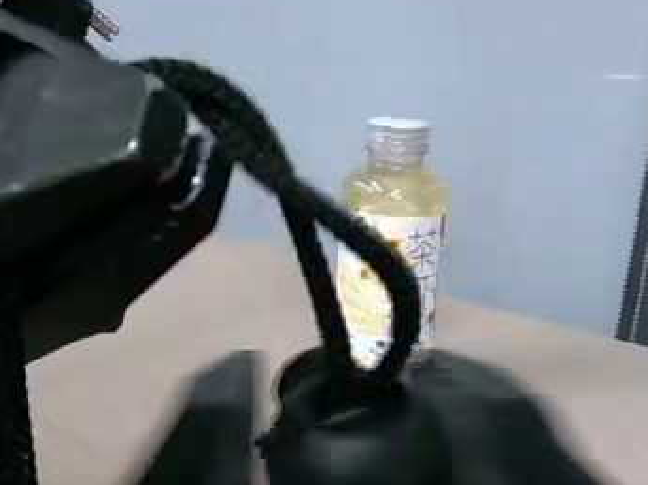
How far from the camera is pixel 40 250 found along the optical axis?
69 mm

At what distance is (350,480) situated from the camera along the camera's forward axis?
7.4cm

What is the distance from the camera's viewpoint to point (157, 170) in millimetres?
65

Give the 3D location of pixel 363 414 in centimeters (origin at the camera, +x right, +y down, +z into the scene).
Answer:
(0.4, 1.8, 7.8)

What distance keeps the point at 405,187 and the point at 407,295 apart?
39.7 centimetres

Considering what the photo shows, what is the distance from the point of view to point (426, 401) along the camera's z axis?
0.080m

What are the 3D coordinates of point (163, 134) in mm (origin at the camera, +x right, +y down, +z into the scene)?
(-14, -9, 65)

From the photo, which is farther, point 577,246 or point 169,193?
point 577,246

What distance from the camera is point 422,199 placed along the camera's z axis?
1.567ft

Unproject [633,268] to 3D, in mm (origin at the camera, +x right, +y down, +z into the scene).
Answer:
(299, 27, 745)

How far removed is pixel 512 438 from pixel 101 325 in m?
0.047

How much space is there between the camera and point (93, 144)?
0.206 feet

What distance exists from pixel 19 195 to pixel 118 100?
0.47 inches

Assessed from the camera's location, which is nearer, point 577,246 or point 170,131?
point 170,131

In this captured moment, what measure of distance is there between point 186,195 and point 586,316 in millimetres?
773

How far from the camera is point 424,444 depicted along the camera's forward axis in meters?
0.076

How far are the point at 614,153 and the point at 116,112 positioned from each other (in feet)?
2.464

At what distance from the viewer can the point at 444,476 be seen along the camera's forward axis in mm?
75

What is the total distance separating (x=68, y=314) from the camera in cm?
8.1
